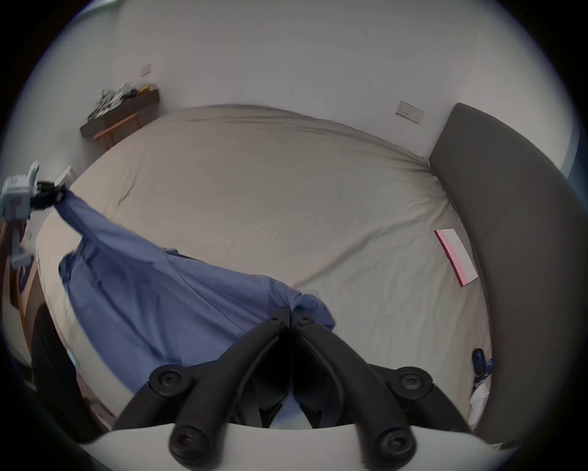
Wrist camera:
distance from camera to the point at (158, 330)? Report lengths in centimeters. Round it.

21 centimeters

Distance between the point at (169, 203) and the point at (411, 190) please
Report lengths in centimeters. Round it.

84 centimeters

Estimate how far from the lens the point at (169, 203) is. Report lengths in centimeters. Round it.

38 centimeters

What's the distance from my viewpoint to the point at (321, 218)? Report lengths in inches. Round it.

16 inches

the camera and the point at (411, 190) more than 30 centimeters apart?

Yes

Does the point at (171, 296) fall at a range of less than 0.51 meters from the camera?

Yes

